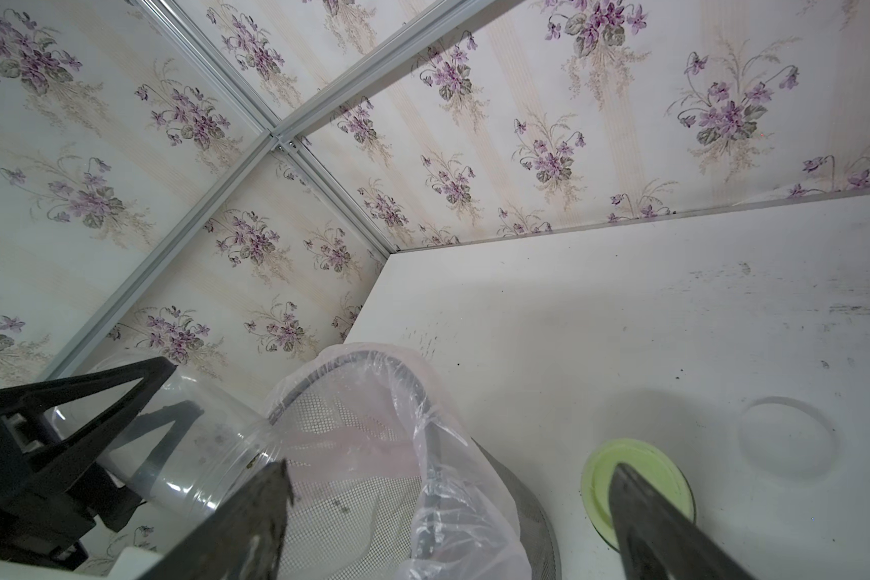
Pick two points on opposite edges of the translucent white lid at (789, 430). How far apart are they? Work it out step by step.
True size ≈ 7.3 cm
Edge pixels: (780, 477), (795, 399)
Apparent size = sqrt((795 - 780)^2 + (477 - 399)^2) = 79 px
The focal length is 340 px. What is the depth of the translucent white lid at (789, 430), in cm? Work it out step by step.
Depth = focal length * true size / apparent size = 340 * 7.3 / 79 = 31.4 cm
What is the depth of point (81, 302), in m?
0.540
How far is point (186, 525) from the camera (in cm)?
60.0
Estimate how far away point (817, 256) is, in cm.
39.8
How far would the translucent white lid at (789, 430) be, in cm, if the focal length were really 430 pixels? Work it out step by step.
Depth = focal length * true size / apparent size = 430 * 7.3 / 79 = 39.7 cm
